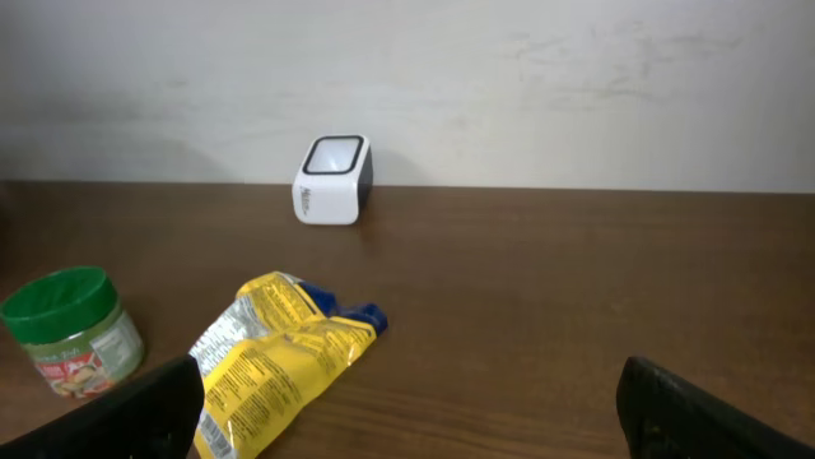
nearest to gripper (the yellow packet at 296,339 | the green lid at 57,306):
yellow packet
